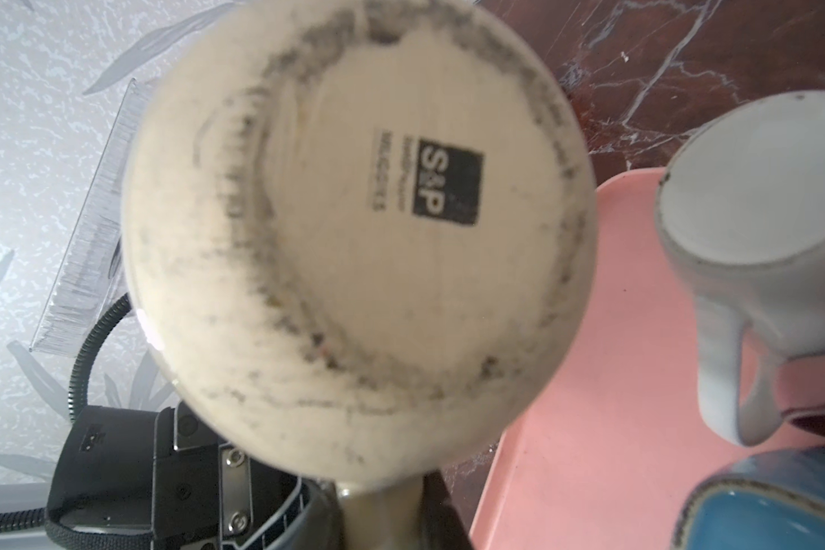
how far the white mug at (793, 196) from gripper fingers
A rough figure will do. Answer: That's about 13 cm.
